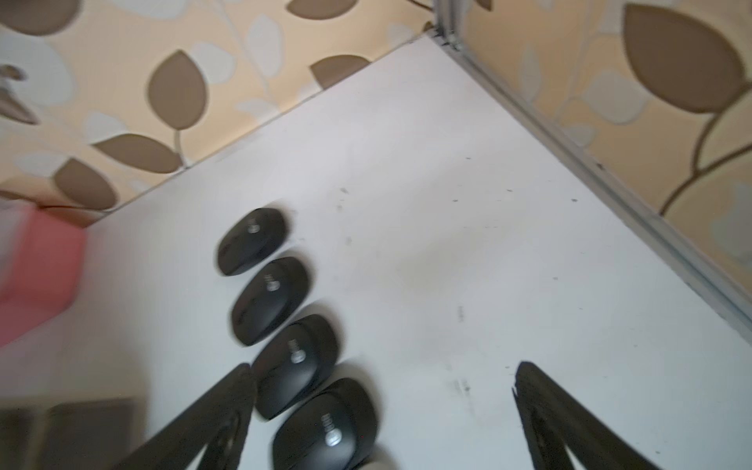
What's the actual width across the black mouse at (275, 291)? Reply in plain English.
About 0.055 metres across.

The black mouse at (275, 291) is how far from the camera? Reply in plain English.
0.269 metres, roughly.

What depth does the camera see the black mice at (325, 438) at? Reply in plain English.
It's 0.203 metres away.

